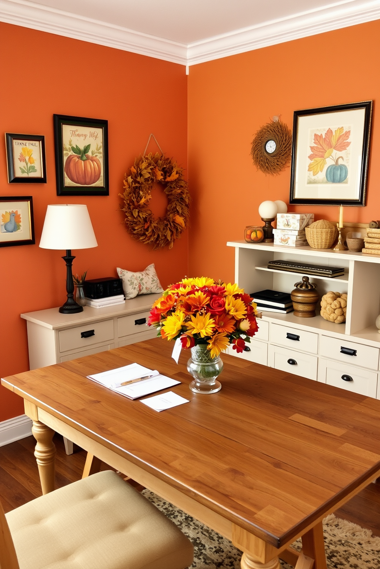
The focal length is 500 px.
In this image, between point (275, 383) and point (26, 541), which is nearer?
point (26, 541)

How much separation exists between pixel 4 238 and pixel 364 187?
2.33m

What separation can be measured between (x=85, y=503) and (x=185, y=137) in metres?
3.25

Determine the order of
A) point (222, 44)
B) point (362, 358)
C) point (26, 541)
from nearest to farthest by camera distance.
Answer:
point (26, 541) < point (362, 358) < point (222, 44)

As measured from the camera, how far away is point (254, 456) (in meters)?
1.50

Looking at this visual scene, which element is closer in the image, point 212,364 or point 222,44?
point 212,364

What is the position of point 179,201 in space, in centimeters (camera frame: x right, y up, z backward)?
(-8, 69, -416)

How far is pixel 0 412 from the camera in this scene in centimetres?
332

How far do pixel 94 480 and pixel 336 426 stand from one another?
93 cm

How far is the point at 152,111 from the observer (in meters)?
3.99

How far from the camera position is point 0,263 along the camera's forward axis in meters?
3.24

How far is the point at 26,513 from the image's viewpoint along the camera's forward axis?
171 centimetres

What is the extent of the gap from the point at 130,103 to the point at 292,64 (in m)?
1.23

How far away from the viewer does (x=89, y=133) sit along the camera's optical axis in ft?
11.8

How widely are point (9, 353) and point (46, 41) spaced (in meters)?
2.08

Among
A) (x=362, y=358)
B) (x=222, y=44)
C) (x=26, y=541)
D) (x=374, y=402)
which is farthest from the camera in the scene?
(x=222, y=44)

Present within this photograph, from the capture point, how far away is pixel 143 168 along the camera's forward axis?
3.85 metres

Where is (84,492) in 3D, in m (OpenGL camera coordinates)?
(-0.39, -0.77, -1.84)

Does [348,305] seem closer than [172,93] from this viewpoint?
Yes

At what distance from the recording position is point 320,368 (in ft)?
10.3

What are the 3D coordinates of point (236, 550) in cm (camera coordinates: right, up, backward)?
(21, -124, -232)

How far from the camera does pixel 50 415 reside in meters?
1.95

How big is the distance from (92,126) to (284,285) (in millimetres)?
1829
